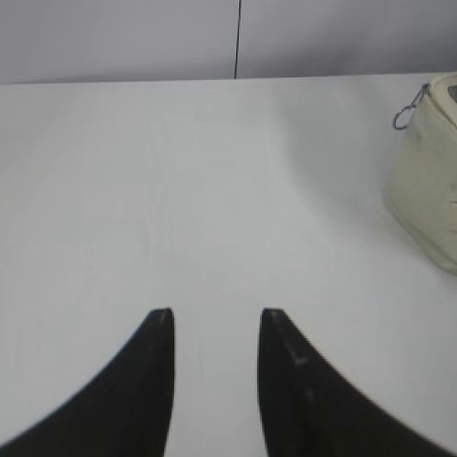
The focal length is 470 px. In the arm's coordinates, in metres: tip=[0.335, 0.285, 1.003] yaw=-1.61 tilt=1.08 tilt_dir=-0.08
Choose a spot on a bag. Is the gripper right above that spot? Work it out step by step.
Bag: at (453, 182)
Spot straight below the gripper: below the picture
Error right in the picture ≈ 0.219 m
Error up in the picture ≈ 0.235 m
Picture right, in the arm's axes = (cos(yaw), sin(yaw)) = (cos(-1.61), sin(-1.61)) = (-0.039, -0.999)
Picture up, in the arm's axes = (-sin(yaw), cos(yaw)) = (0.999, -0.039)
Move = error right × picture right + error up × picture up = 0.219 × (-0.039, -0.999) + 0.235 × (0.999, -0.039) = (0.226, -0.228) m
Goal = tip + move = (0.335, 0.285) + (0.226, -0.228) = (0.561, 0.057) m
Distance to move = √(0.226² + (-0.228)²) = 0.321 m
Lined up (within 0.02 m)? 0.321 ≥ 0.02, so no
